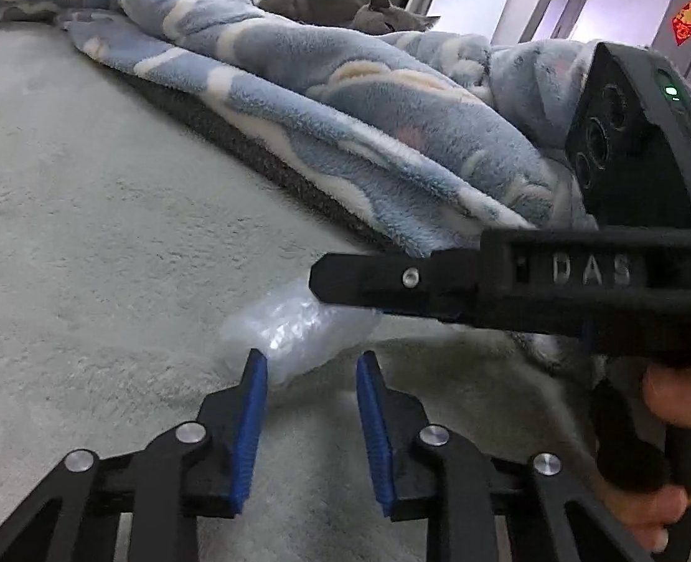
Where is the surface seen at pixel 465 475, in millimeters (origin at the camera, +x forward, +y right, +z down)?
(67, 25, 39)

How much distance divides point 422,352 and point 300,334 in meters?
0.079

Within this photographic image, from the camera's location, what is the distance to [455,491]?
0.206 feet

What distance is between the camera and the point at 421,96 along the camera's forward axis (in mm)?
233

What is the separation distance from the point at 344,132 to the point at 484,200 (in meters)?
0.093

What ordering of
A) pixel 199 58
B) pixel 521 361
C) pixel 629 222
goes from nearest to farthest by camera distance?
pixel 629 222, pixel 521 361, pixel 199 58

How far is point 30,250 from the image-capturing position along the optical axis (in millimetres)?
134

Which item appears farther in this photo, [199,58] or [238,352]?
[199,58]

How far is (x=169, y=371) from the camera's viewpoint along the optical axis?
12.8 centimetres

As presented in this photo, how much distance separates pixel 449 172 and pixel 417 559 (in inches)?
7.92

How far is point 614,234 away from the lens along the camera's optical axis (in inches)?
2.55

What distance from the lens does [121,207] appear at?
17.8 centimetres

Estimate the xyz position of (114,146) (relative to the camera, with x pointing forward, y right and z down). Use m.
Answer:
(0.211, -0.153, -0.090)

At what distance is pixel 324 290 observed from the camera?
0.441ft

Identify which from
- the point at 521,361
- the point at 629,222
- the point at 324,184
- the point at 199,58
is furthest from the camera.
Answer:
the point at 199,58

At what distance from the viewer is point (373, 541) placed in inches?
4.45

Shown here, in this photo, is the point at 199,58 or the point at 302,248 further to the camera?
the point at 199,58

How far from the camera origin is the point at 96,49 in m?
0.288

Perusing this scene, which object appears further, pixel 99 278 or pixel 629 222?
pixel 99 278

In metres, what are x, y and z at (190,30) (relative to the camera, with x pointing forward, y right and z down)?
(0.260, -0.131, -0.217)

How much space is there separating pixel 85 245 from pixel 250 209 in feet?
0.322

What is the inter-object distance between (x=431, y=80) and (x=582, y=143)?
0.128m

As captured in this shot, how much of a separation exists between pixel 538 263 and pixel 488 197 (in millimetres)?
151
